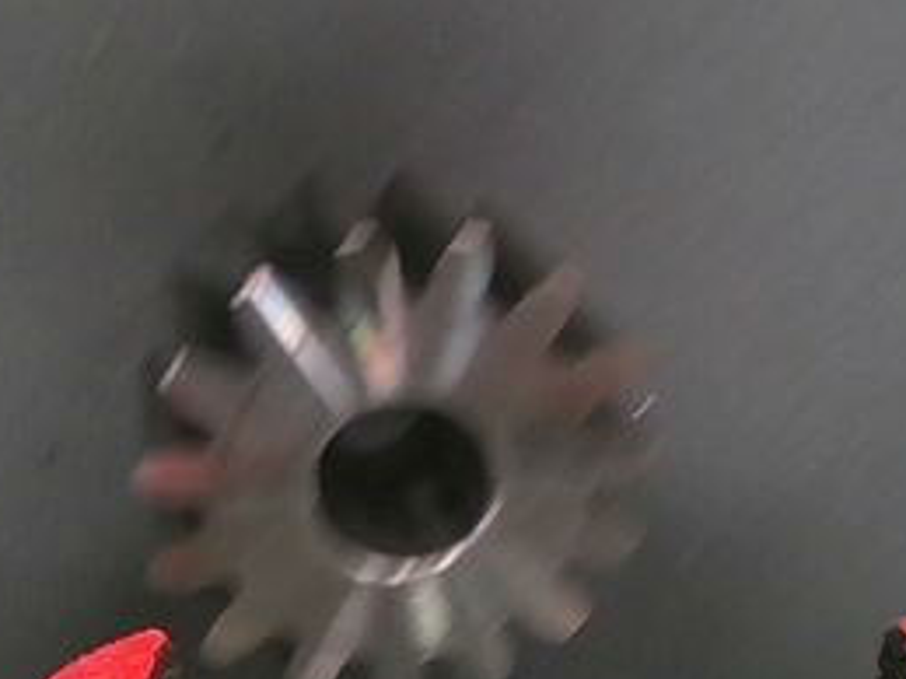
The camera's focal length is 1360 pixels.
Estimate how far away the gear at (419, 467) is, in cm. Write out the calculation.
Actual span ≈ 4.1 cm
Edge pixels: (141, 467), (638, 467)
Span in the image = 638 - 141 = 497 px
Depth = focal length · actual span / span in the image = 1360 · 4.1 / 497 = 11.2 cm
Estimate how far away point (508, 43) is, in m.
0.123
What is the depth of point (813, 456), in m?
0.143
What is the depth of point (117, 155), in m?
0.120
